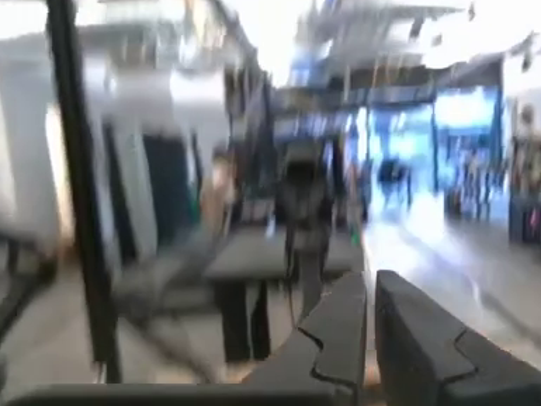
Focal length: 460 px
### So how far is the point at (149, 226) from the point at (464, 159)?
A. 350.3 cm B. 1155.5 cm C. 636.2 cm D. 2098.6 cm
A

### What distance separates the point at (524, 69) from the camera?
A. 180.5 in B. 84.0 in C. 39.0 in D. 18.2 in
A

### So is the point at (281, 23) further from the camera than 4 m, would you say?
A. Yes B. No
A

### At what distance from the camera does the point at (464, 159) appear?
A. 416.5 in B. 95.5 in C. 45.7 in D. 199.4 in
D

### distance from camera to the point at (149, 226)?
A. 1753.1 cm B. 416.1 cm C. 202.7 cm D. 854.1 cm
B

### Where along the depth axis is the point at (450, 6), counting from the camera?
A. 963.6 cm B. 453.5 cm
B

